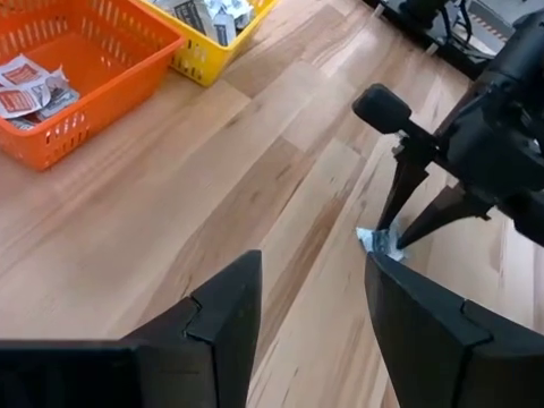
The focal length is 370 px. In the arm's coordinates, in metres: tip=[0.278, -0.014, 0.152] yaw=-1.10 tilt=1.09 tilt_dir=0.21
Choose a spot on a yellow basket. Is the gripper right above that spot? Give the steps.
Yellow basket: pixel (202, 58)
Spot straight below the gripper: (185, 382)
Gap right in the image ≈ -0.038 m (as if seen from straight overhead; perspective puts the point's pixel right of the landing spot)
Gap up in the image ≈ 0.246 m
Image right, in the arm's axes = (cos(yaw), sin(yaw)) = (cos(-1.10), sin(-1.10)) = (0.454, -0.891)
Image up, in the arm's axes = (-sin(yaw), cos(yaw)) = (0.891, 0.454)
Move = gap right × image right + gap up × image up = -0.038 × (0.454, -0.891) + 0.246 × (0.891, 0.454) = (0.202, 0.146) m
New position = tip + move = (0.278, -0.014) + (0.202, 0.146) = (0.480, 0.132) m
Length of the move = √(0.202² + 0.146²) = 0.249 m
Lined up (within 0.02 m)? 0.249 ≥ 0.02, so no
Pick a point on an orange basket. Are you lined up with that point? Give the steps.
Orange basket: pixel (103, 39)
Spot straight below the gripper: (185, 382)
Gap right in the image ≈ -0.120 m
Gap up in the image ≈ 0.254 m
Image right, in the arm's axes = (cos(yaw), sin(yaw)) = (cos(-1.10), sin(-1.10)) = (0.454, -0.891)
Image up, in the arm's axes = (-sin(yaw), cos(yaw)) = (0.891, 0.454)
Move = gap right × image right + gap up × image up = -0.120 × (0.454, -0.891) + 0.254 × (0.891, 0.454) = (0.172, 0.222) m
New position = tip + move = (0.278, -0.014) + (0.172, 0.222) = (0.450, 0.208) m
Length of the move = √(0.172² + 0.222²) = 0.281 m
Lined up (within 0.02 m)? 0.281 ≥ 0.02, so no
